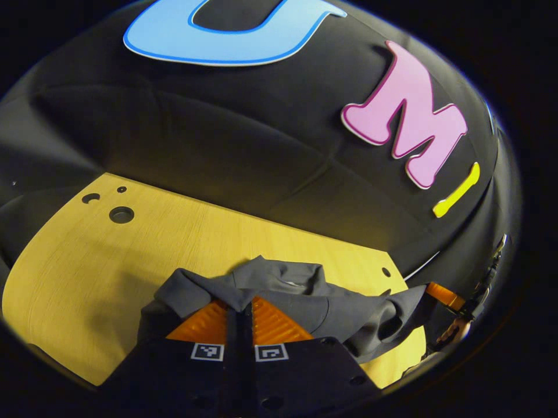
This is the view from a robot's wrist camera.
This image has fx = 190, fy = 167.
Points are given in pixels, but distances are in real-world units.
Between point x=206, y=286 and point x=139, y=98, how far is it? 0.321 m
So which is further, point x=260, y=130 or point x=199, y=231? point x=199, y=231
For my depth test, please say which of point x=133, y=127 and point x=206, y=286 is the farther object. point x=133, y=127
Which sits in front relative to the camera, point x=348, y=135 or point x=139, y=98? point x=139, y=98
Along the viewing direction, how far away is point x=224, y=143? 0.288 m
